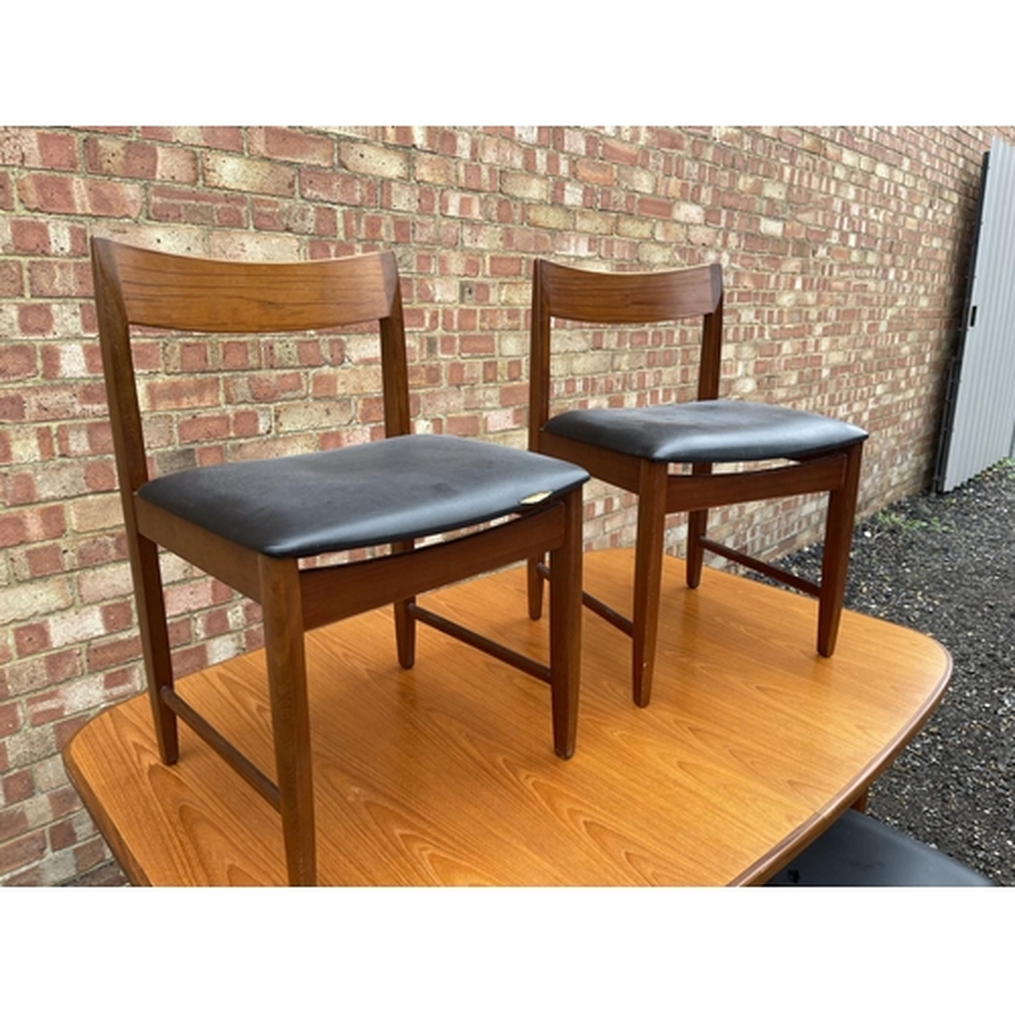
- range offset the teak dining table at (498, 758) behind the padded seat cushion at (362, 492): 24 cm
- lens-to-chair leg at (289, 711) distance: 126 cm
- the wooden chair backrest at (238, 315) vs point (303, 376) farther: point (303, 376)
